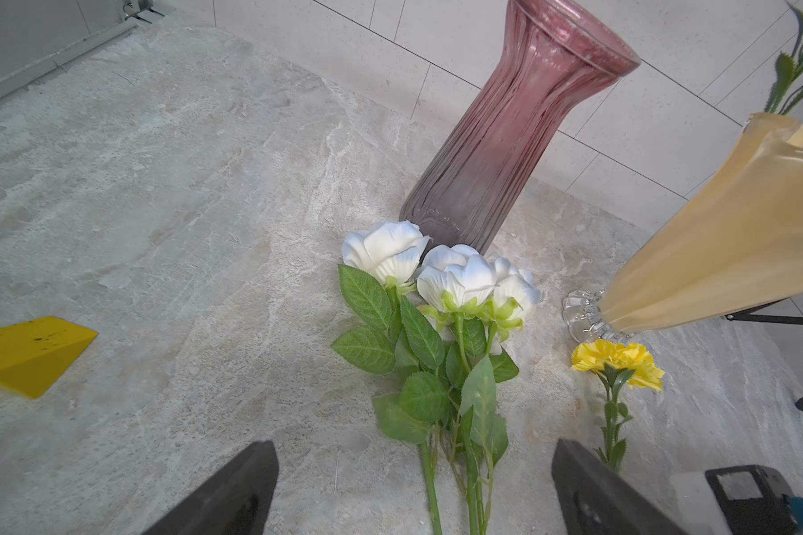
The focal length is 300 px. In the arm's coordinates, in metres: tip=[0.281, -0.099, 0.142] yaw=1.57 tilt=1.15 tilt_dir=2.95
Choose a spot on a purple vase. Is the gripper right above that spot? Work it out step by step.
Purple vase: at (566, 58)
Where the gripper would land: (338, 485)
Gap right in the image ≈ 0.075 m
Gap up in the image ≈ 0.199 m
Image right, in the arm's axes = (cos(yaw), sin(yaw)) = (cos(1.57), sin(1.57)) = (0.001, 1.000)
Image up, in the arm's axes = (-sin(yaw), cos(yaw)) = (-1.000, 0.001)
Move = gap right × image right + gap up × image up = 0.075 × (0.001, 1.000) + 0.199 × (-1.000, 0.001) = (-0.199, 0.075) m
New position = tip + move = (0.281, -0.099) + (-0.199, 0.075) = (0.082, -0.024) m
Length of the move = √((-0.199)² + 0.075²) = 0.213 m
Lined up (within 0.02 m)? 0.213 ≥ 0.02, so no
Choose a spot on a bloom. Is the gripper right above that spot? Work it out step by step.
Bloom: at (385, 249)
Where the gripper would land: (338, 485)
Gap right in the image ≈ 0.005 m
Gap up in the image ≈ 0.147 m
Image right, in the arm's axes = (cos(yaw), sin(yaw)) = (cos(1.57), sin(1.57)) = (0.001, 1.000)
Image up, in the arm's axes = (-sin(yaw), cos(yaw)) = (-1.000, 0.001)
Move = gap right × image right + gap up × image up = 0.005 × (0.001, 1.000) + 0.147 × (-1.000, 0.001) = (-0.147, 0.005) m
New position = tip + move = (0.281, -0.099) + (-0.147, 0.005) = (0.134, -0.094) m
Length of the move = √((-0.147)² + 0.005²) = 0.147 m
Lined up (within 0.02 m)? 0.147 ≥ 0.02, so no
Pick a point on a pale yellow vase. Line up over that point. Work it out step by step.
Pale yellow vase: at (759, 242)
Where the gripper would land: (338, 485)
Gap right in the image ≈ 0.245 m
Gap up in the image ≈ 0.129 m
Image right, in the arm's axes = (cos(yaw), sin(yaw)) = (cos(1.57), sin(1.57)) = (0.001, 1.000)
Image up, in the arm's axes = (-sin(yaw), cos(yaw)) = (-1.000, 0.001)
Move = gap right × image right + gap up × image up = 0.245 × (0.001, 1.000) + 0.129 × (-1.000, 0.001) = (-0.129, 0.245) m
New position = tip + move = (0.281, -0.099) + (-0.129, 0.245) = (0.152, 0.146) m
Length of the move = √((-0.129)² + 0.245²) = 0.277 m
Lined up already (within 0.02 m)? 0.277 ≥ 0.02, so no
